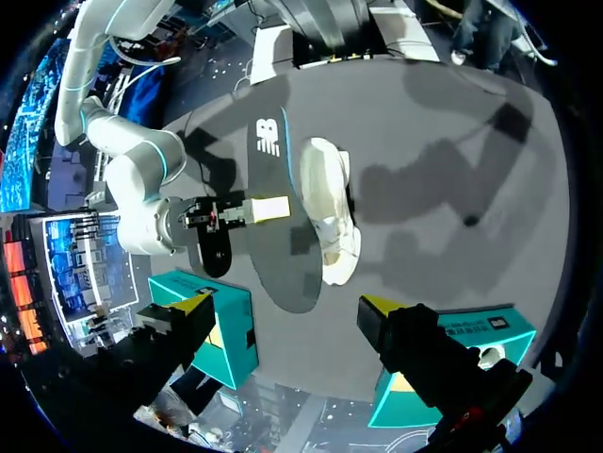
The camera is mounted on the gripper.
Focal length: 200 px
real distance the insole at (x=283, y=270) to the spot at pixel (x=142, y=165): 29.1 centimetres.
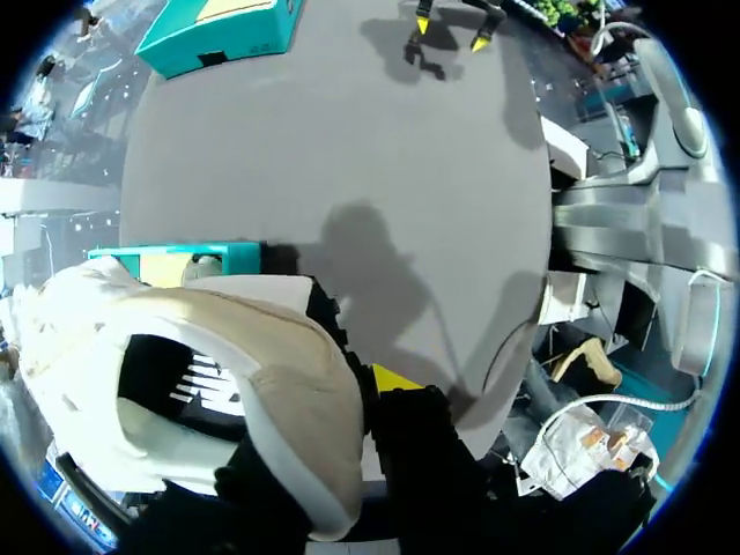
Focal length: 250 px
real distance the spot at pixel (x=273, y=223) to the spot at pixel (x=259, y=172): 9.2 centimetres.
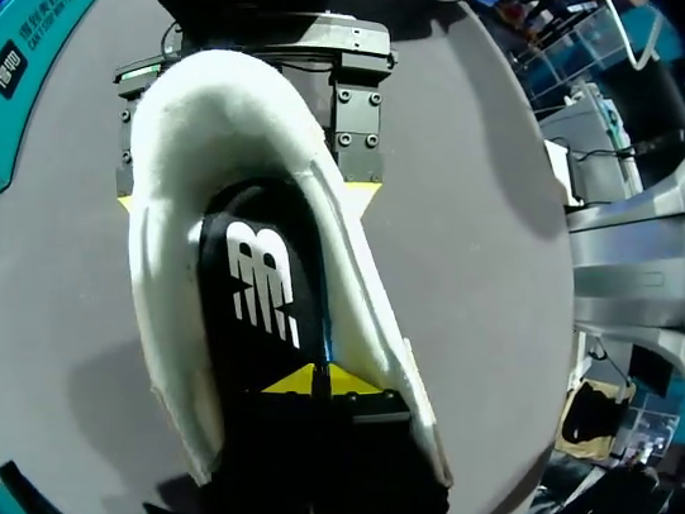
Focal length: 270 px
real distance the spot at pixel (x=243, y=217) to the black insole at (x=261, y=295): 3.7 centimetres.
